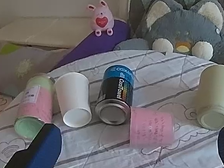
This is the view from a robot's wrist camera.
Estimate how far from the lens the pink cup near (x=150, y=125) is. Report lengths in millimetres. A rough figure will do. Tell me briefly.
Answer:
Maybe 341 mm.
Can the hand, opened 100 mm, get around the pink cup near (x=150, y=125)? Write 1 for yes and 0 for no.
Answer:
1
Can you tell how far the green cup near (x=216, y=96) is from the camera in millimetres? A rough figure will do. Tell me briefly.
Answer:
Somewhere near 373 mm.
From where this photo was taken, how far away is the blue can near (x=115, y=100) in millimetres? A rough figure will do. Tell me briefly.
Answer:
Approximately 389 mm.
